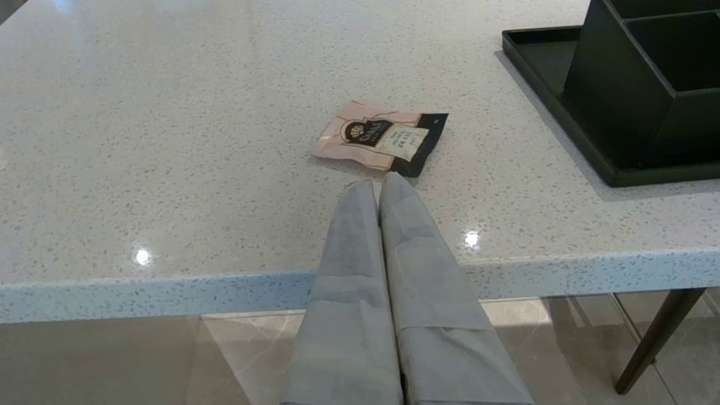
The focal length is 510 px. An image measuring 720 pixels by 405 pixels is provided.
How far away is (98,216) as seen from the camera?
345 millimetres

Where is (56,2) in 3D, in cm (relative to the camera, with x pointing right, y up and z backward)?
(-39.9, 26.2, -64.7)

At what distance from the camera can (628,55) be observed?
0.378m

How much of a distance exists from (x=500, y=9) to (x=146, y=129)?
0.434m

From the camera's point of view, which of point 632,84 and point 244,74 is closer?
point 632,84

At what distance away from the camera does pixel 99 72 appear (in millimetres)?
503

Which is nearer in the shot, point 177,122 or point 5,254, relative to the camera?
point 5,254

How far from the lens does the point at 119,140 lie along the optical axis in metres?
0.413

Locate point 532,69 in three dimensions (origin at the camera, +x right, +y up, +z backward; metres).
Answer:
(0.158, 0.123, -0.481)

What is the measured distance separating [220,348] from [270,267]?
1.051 meters

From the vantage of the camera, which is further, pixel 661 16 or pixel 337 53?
pixel 337 53

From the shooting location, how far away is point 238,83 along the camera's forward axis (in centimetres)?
48.9

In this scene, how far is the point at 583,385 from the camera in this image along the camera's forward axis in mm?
1203

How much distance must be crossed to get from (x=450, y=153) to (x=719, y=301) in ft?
4.380

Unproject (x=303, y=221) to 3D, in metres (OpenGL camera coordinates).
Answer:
(-0.039, -0.013, -0.344)

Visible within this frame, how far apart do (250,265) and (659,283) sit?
271 millimetres

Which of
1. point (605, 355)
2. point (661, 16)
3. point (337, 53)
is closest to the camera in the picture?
point (661, 16)

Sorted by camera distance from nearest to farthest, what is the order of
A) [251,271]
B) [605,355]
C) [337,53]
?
[251,271] < [337,53] < [605,355]

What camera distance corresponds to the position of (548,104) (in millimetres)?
453

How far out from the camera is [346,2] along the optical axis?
25.46 inches

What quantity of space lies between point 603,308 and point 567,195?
3.747ft

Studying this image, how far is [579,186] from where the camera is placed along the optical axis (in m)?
0.377

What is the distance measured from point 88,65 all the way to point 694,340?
143.8cm
